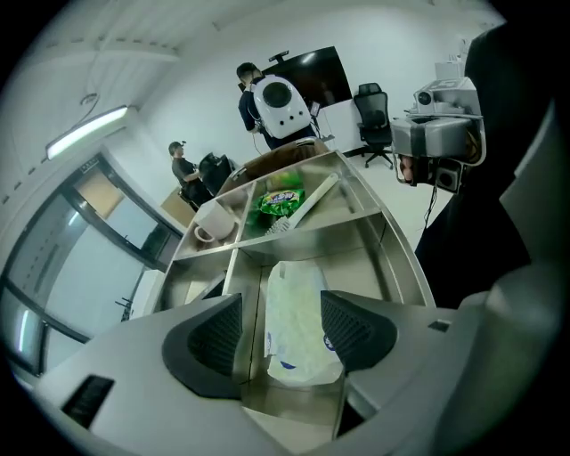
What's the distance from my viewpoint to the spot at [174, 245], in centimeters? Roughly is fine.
245 centimeters.
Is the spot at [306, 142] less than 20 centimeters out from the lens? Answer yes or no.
No.
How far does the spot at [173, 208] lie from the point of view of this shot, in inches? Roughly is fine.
90 inches.
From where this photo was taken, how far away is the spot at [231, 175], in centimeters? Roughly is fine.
61 centimeters.
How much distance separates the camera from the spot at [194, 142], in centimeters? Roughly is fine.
208 centimeters.
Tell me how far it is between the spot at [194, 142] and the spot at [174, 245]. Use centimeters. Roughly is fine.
217 centimeters.
